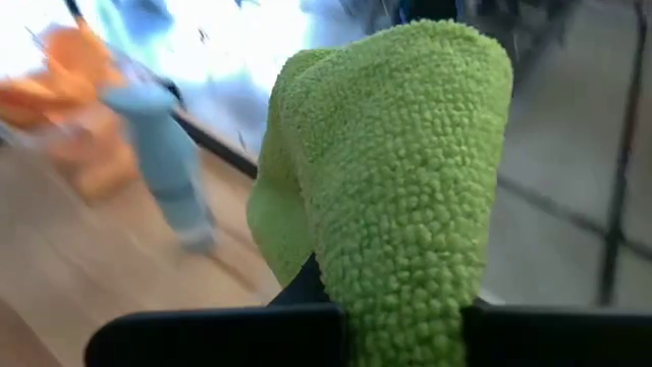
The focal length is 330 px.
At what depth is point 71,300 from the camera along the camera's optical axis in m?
0.40

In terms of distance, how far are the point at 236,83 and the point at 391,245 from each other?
234.9cm

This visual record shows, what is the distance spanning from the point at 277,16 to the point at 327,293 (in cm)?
330.2

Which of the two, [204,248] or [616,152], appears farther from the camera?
[616,152]

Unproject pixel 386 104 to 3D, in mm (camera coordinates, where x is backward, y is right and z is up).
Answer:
(-83, 14, 20)

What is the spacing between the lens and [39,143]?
1.282 feet

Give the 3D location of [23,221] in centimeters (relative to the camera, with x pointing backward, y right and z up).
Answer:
(-46.0, -43.2, -5.2)

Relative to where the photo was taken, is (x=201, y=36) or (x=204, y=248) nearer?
(x=204, y=248)

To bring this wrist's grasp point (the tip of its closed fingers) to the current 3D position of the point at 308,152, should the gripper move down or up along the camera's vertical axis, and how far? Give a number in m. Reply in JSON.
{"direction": "up", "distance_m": 0.028}

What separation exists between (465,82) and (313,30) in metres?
3.05

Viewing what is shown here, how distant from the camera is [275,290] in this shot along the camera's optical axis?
0.43 m

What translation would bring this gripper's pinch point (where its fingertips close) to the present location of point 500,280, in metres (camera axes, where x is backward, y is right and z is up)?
(-1.384, 0.756, -0.417)

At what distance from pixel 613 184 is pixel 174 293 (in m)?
2.48

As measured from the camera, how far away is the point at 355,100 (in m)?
0.09

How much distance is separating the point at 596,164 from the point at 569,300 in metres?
1.09

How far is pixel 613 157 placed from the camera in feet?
7.03

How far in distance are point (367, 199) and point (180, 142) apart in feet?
0.98

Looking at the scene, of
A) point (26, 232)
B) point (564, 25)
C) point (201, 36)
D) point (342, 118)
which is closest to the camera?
point (342, 118)

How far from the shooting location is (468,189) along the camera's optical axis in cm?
7.0

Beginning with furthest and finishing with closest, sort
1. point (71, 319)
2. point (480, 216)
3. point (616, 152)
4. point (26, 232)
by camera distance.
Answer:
point (616, 152)
point (26, 232)
point (71, 319)
point (480, 216)

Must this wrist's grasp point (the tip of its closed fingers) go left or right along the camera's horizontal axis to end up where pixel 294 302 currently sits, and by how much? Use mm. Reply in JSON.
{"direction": "left", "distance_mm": 17}

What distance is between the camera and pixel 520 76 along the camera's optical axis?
2.64 meters

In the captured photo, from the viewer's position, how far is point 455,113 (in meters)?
0.08

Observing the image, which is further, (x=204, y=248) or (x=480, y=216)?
(x=204, y=248)

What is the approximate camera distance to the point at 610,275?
1567mm

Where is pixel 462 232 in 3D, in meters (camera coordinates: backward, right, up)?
(-0.065, 0.026, -0.010)

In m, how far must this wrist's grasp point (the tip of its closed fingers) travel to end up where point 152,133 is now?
0.26
